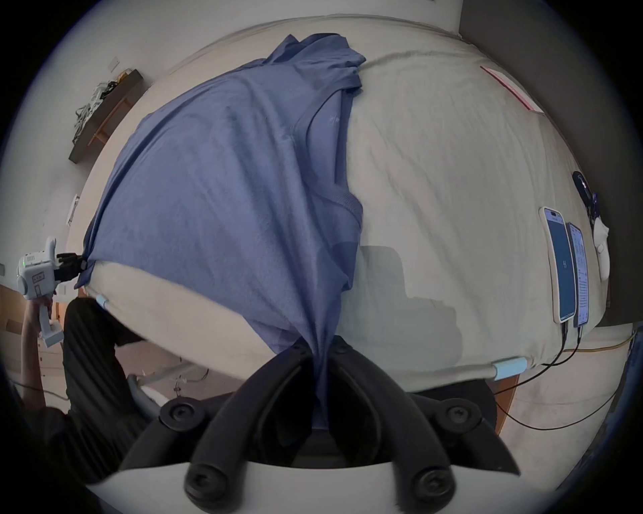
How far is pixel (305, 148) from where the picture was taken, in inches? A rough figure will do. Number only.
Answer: 6
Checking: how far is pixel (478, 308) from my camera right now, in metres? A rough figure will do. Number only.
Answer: 0.14
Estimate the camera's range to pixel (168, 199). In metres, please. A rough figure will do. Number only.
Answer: 0.17
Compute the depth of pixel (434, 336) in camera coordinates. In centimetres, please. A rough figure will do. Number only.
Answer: 14
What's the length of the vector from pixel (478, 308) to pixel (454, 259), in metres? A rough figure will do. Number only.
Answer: 0.06
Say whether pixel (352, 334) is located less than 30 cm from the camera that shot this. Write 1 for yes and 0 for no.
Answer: 1
